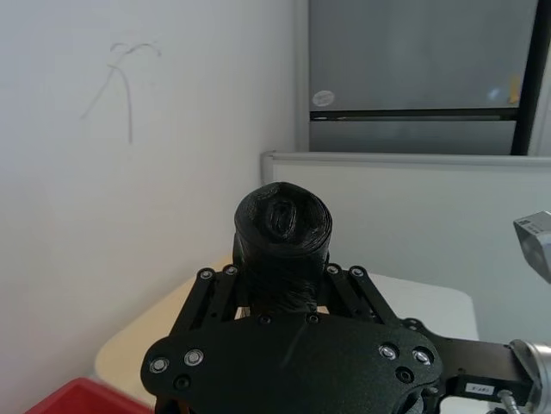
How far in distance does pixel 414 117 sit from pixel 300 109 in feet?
1.149

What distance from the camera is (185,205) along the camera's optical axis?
63.4 centimetres

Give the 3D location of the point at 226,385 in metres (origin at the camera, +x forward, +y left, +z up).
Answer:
(0.098, 0.014, -0.052)

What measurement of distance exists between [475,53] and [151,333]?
1.070 m

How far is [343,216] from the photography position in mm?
838

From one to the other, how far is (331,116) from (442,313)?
2.276ft

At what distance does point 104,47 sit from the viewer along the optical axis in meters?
0.434

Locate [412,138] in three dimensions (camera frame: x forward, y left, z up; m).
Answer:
(1.048, -0.429, 0.217)

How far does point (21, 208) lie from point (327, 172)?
2.022 feet

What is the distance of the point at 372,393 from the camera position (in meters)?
0.096

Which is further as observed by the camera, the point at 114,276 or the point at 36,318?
the point at 114,276

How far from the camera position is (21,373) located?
1.263ft

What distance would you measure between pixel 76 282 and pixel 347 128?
89.7cm

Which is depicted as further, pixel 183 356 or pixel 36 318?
pixel 36 318

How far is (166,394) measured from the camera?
0.097 metres

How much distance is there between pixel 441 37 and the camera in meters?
0.960

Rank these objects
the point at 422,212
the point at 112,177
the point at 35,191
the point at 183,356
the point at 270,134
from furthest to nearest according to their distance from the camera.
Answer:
the point at 270,134 → the point at 422,212 → the point at 112,177 → the point at 35,191 → the point at 183,356

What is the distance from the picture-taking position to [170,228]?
0.608 meters

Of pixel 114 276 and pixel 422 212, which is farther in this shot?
pixel 422 212

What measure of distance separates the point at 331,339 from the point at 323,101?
42.13 inches

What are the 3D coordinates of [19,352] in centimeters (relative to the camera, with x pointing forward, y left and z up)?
(38.1, 29.0, -16.3)

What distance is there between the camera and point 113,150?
470 millimetres

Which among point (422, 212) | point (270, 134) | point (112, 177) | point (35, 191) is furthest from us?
point (270, 134)
